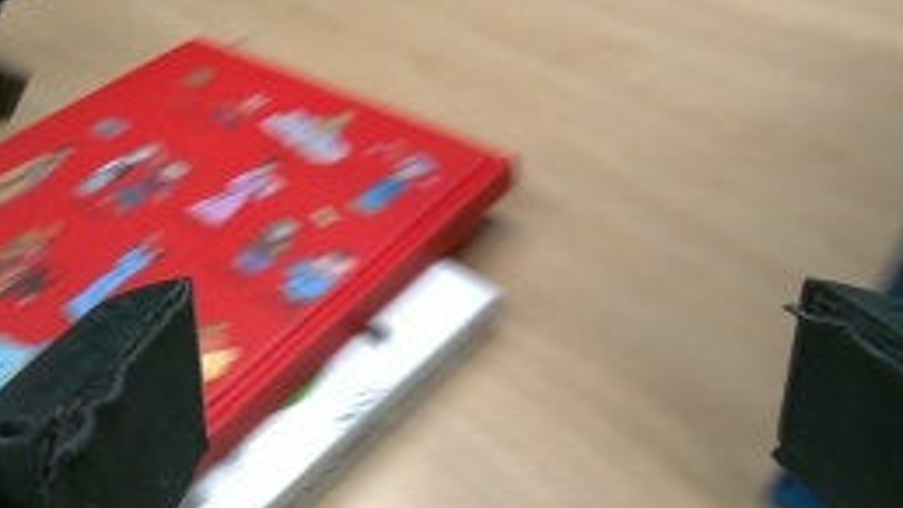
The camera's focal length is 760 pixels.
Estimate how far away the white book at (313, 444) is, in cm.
21.0
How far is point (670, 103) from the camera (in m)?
0.330
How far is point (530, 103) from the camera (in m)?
0.334
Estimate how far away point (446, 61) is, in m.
0.361
